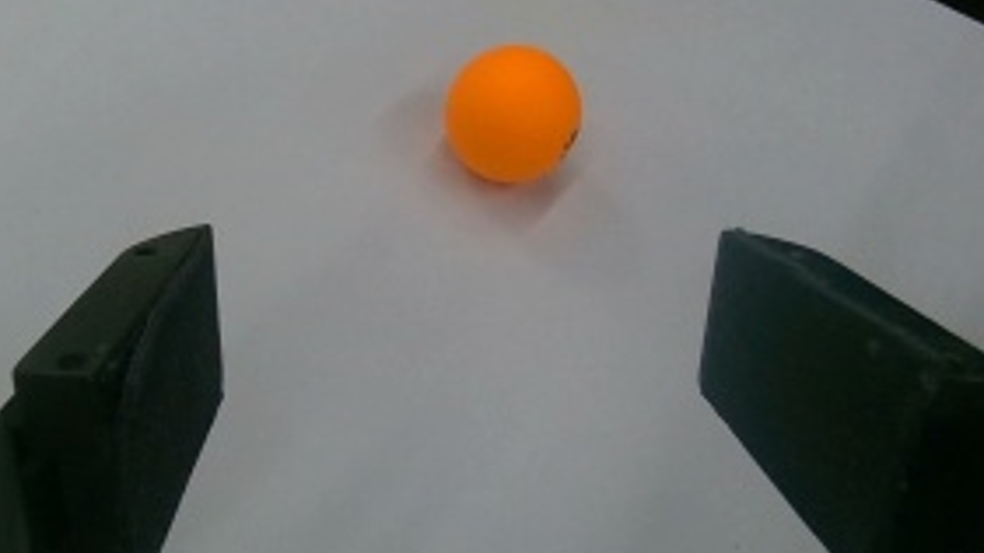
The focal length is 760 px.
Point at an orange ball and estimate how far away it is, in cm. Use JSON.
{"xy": [513, 99], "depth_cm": 21.4}
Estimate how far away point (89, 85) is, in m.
0.237
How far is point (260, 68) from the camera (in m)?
0.251
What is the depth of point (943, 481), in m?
0.071
